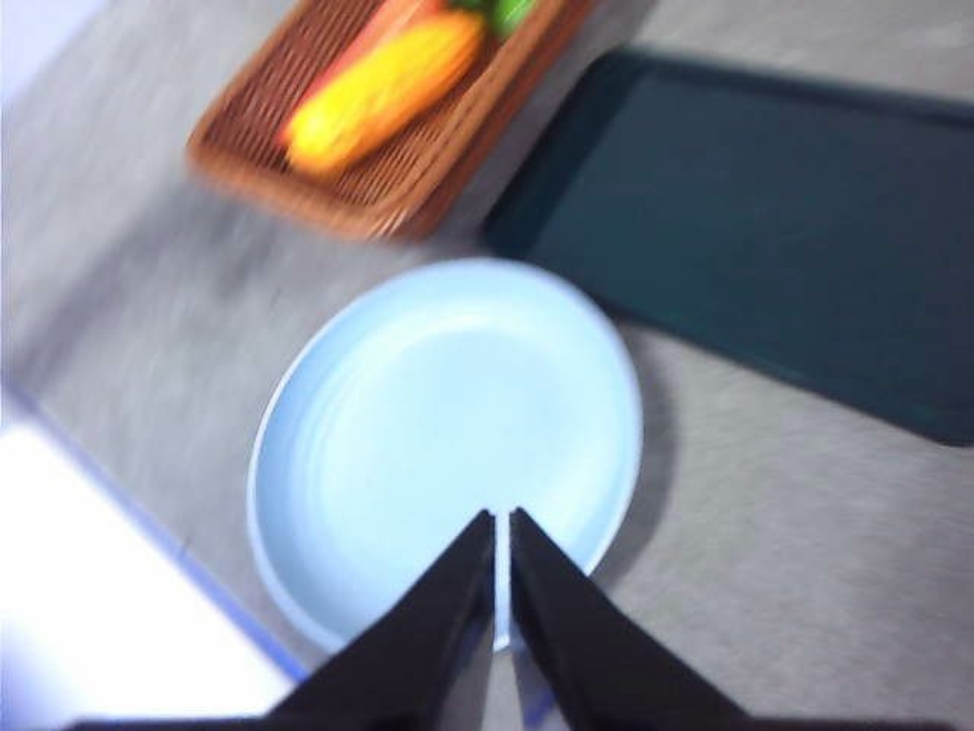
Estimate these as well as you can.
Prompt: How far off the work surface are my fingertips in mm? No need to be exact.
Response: The drop is 189 mm.

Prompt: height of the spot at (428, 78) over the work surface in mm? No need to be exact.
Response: Its height is 34 mm.

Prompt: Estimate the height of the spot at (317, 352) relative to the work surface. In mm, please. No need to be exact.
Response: Its height is 26 mm.

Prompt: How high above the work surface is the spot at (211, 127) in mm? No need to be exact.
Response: Its height is 63 mm.

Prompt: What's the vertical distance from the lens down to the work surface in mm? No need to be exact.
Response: It's 305 mm up.

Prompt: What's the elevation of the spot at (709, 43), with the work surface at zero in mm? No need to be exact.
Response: Its height is 0 mm.

